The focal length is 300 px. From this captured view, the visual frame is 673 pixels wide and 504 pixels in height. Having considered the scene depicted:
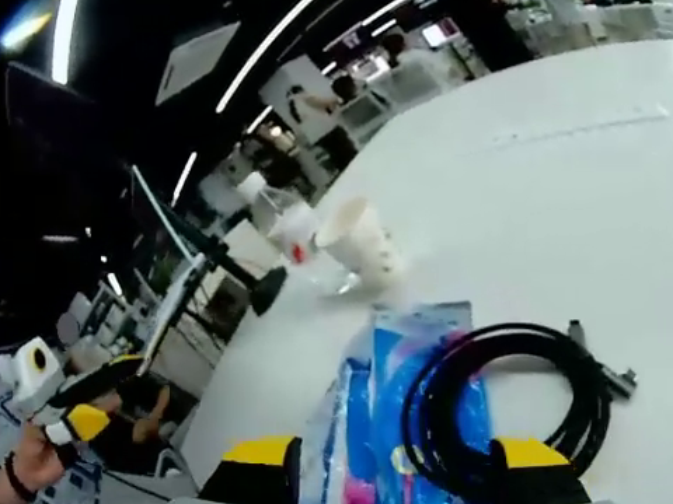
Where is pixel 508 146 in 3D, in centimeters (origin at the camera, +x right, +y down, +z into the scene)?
(22.5, -15.6, 34.2)

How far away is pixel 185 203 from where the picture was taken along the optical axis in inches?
181.27

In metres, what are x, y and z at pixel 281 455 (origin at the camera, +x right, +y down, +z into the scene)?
(-0.020, 0.063, 0.077)

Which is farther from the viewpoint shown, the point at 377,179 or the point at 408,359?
the point at 377,179

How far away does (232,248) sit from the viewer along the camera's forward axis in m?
1.862

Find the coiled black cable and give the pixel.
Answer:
[512, 396]

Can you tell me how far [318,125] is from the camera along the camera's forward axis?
9.875 ft

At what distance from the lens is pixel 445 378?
0.504 feet

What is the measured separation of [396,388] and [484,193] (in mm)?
241

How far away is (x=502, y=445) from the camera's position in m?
0.075

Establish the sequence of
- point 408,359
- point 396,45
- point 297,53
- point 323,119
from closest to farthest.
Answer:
point 408,359 < point 396,45 < point 323,119 < point 297,53

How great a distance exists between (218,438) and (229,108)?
5.461 meters

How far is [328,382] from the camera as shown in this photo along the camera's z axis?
26.4cm

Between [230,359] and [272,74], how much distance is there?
17.303 ft

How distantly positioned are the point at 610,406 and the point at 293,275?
49.6 centimetres

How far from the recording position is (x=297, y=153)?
3892 millimetres

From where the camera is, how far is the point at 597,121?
0.243 metres

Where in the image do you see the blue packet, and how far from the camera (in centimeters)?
(401, 424), 14.8 centimeters

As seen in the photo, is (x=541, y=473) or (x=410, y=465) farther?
(x=410, y=465)
